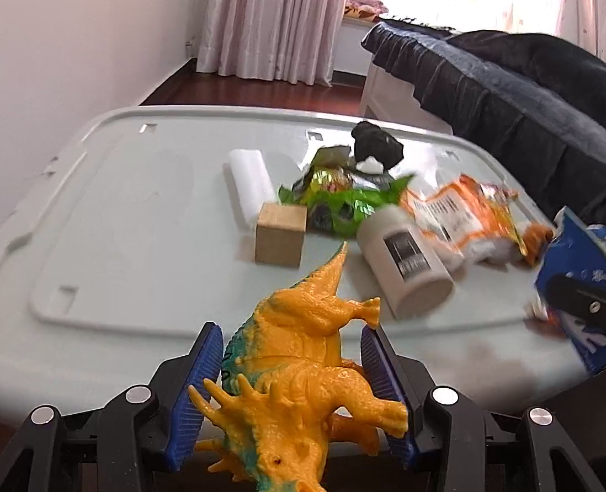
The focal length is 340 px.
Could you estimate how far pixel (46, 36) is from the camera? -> 439 millimeters
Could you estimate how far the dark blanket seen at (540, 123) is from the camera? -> 408 millimeters
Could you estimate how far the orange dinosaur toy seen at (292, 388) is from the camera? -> 82 millimeters
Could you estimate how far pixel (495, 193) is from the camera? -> 325 millimeters
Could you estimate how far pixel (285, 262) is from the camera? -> 251 millimeters
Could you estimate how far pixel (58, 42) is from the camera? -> 490 millimeters
